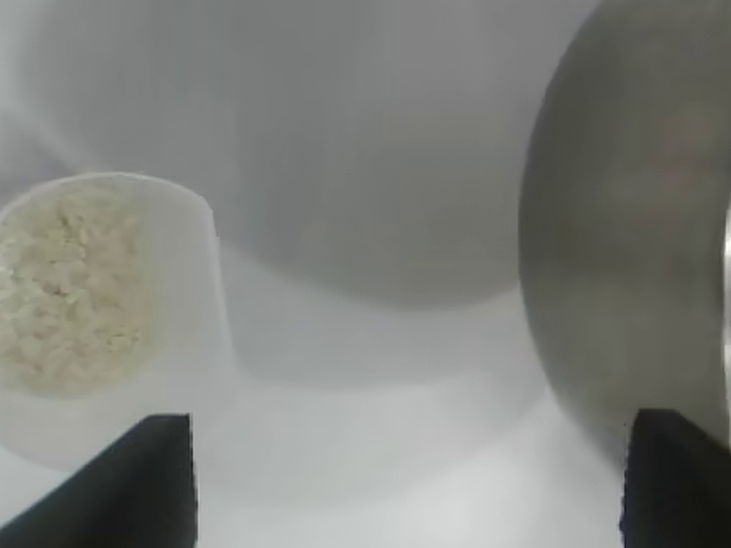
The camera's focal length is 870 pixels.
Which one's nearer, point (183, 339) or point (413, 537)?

point (183, 339)

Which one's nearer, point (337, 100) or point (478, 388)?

point (337, 100)

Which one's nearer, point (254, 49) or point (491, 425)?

point (254, 49)

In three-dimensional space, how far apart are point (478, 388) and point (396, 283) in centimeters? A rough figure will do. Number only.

6

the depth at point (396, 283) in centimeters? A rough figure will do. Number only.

33

